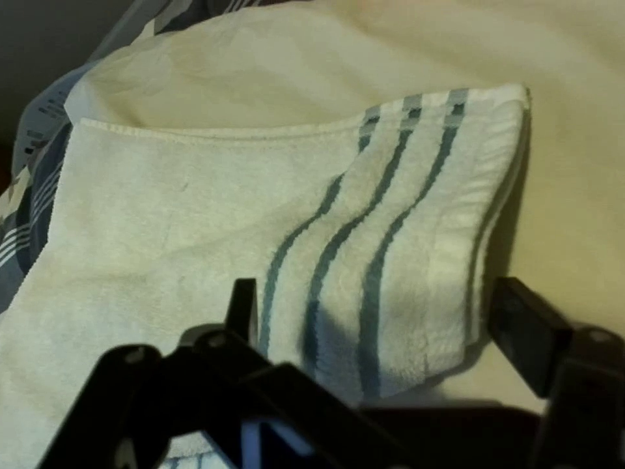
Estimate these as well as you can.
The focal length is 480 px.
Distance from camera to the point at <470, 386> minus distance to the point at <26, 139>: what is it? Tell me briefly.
Something like -58.0 in.
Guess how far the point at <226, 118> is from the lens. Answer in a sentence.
That's 12.5 in.
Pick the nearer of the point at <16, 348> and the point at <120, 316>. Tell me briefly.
The point at <120, 316>, I think.
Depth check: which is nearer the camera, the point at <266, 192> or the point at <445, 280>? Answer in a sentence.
It's the point at <445, 280>.
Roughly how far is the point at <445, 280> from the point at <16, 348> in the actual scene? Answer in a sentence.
I'd say 11.8 in.
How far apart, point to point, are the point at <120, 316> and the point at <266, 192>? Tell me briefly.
Just about 4.3 in.
